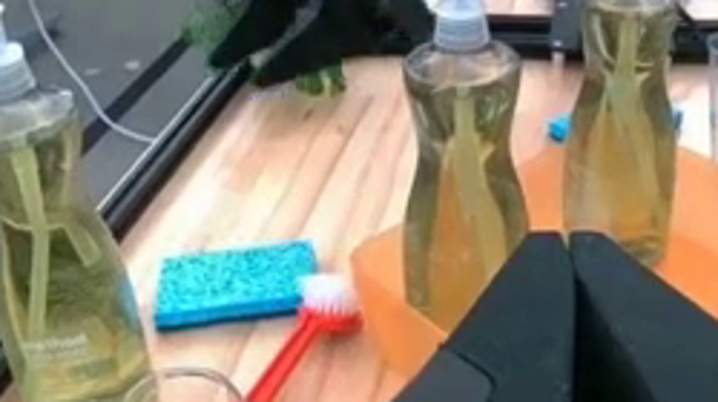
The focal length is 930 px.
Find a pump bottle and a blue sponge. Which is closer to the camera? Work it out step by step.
Pump bottle: at (67, 317), depth ~ 48.4 cm
Blue sponge: at (239, 282), depth ~ 61.9 cm
Compare the depths: 48.4 < 61.9
Closer: pump bottle
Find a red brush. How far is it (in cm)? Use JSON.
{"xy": [328, 302], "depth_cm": 57.6}
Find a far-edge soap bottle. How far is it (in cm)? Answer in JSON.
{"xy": [463, 216], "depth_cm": 49.5}
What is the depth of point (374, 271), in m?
0.546
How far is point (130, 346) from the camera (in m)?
0.517
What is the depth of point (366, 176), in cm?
76.3
